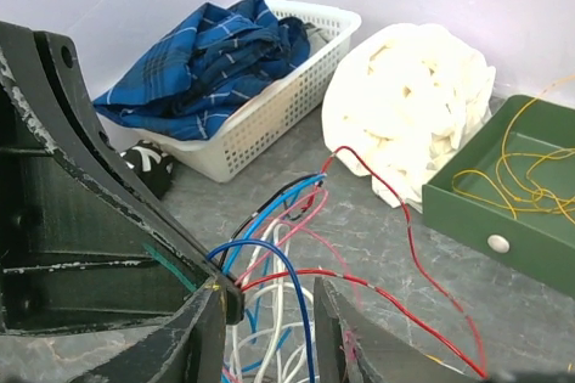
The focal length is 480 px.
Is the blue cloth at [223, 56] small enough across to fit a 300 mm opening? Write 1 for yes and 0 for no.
1
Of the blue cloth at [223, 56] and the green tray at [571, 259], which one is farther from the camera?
blue cloth
